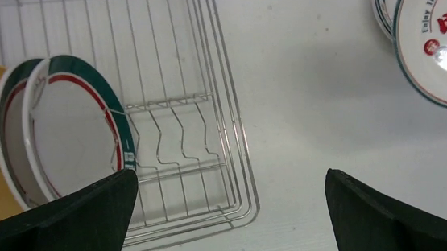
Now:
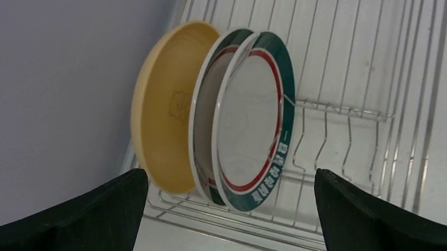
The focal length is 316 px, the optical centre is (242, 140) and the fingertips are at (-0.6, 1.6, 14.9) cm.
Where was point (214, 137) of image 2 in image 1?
[38, 175]
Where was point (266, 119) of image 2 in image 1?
[99, 136]
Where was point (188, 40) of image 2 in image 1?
out of view
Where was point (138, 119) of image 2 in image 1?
out of view
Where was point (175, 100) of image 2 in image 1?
out of view
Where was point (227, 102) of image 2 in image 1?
[43, 134]
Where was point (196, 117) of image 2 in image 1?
[12, 161]
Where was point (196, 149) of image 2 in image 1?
[28, 192]
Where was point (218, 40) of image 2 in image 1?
[4, 77]
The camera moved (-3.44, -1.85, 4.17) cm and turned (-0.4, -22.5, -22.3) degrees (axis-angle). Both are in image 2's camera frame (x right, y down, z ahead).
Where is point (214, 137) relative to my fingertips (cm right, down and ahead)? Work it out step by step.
Same point in image 1: (38, 175)
Lens distortion: too large to triangulate
Depth ≈ 26.4 cm
Right of the camera = (x − centre x) × depth / focal length = (214 − 242) × 26.4 / 316 = -2.3 cm
Down from the camera = (y − centre y) × depth / focal length = (137 − 140) × 26.4 / 316 = -0.3 cm
Offset = (right, down, depth) − fingertips = (-2.3, -0.3, 26.4) − (-0.6, 1.6, 14.9) = (-1.7, -1.9, 11.5) cm
Would the fingertips close on that exact spot? no
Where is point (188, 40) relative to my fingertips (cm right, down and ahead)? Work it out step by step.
Same point in image 1: out of view, so can't triangulate
Depth ≈ 33.6 cm
Right of the camera = (x − centre x) × depth / focal length = (188 − 242) × 33.6 / 316 = -5.7 cm
Down from the camera = (y − centre y) × depth / focal length = (40 − 140) × 33.6 / 316 = -10.6 cm
Offset = (right, down, depth) − fingertips = (-5.7, -10.6, 33.6) − (-0.6, 1.6, 14.9) = (-5.1, -12.2, 18.7) cm
Would the fingertips close on that exact spot? no
